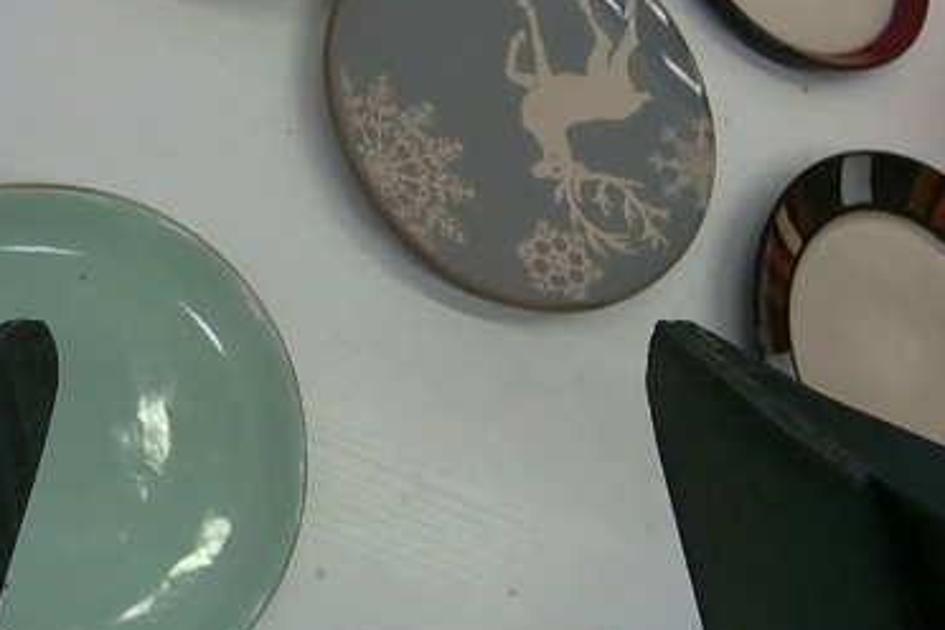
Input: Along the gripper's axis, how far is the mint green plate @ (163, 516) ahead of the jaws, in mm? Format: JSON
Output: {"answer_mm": 69}
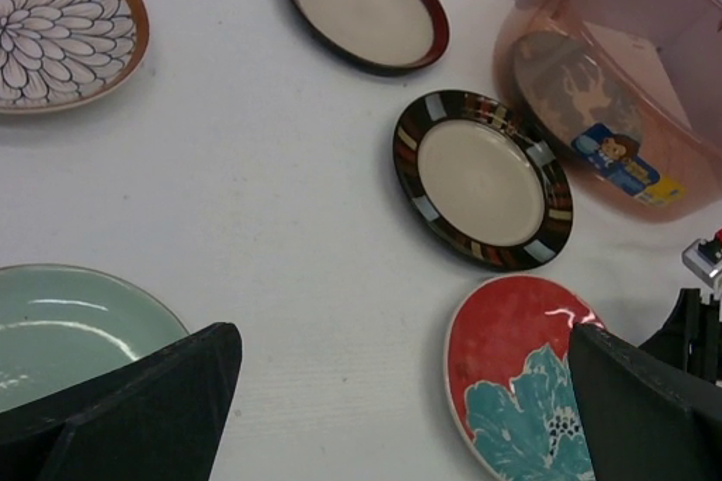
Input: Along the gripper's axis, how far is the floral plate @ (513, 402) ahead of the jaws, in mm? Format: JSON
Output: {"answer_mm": 136}
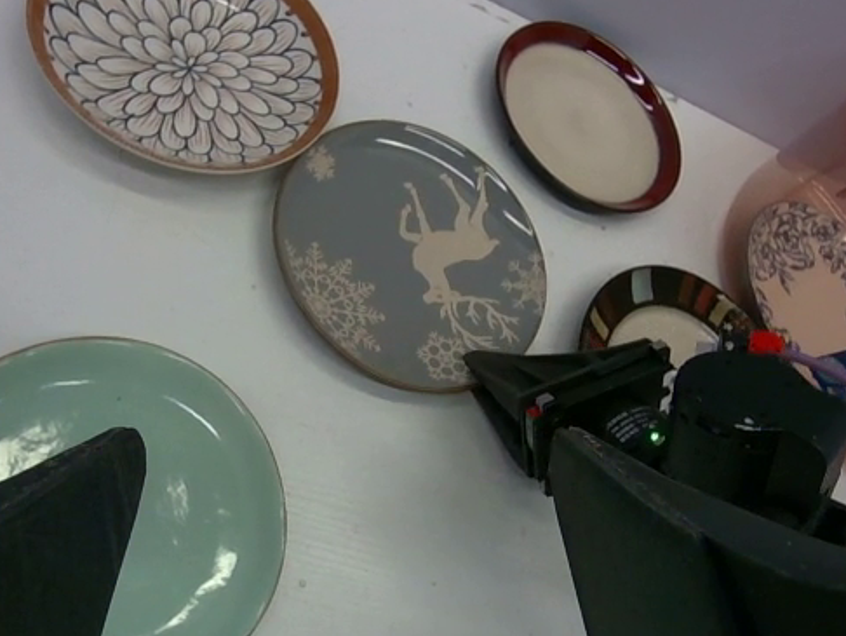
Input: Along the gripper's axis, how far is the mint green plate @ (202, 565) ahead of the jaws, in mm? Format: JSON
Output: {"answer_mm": 68}
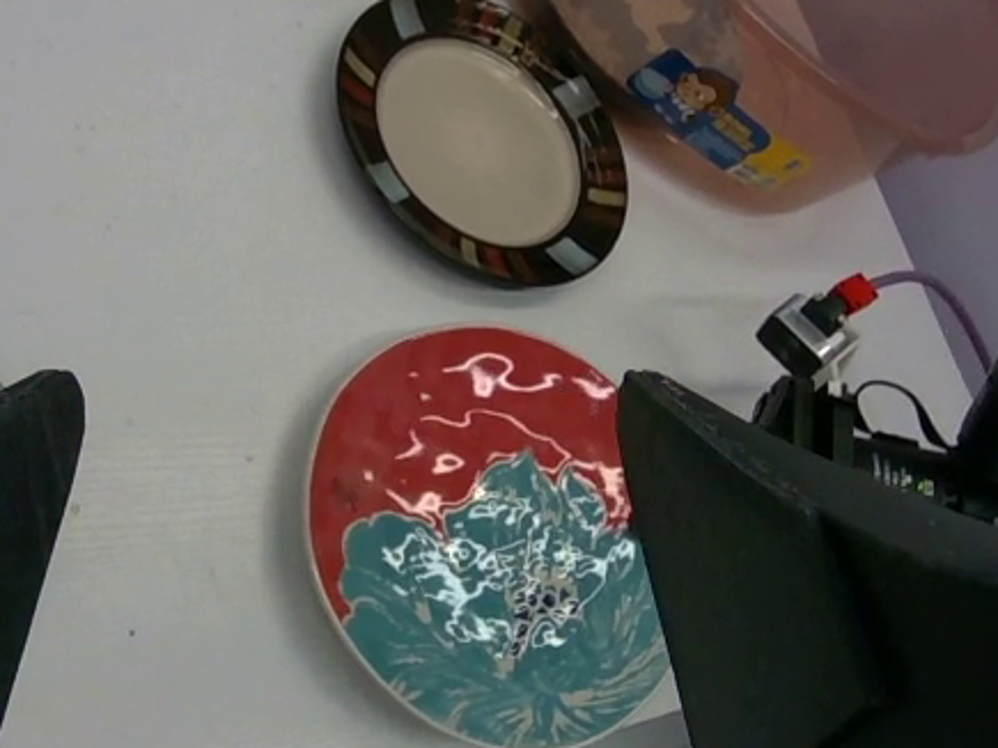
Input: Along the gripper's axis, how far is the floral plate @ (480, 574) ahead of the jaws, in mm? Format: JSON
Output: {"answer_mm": 92}
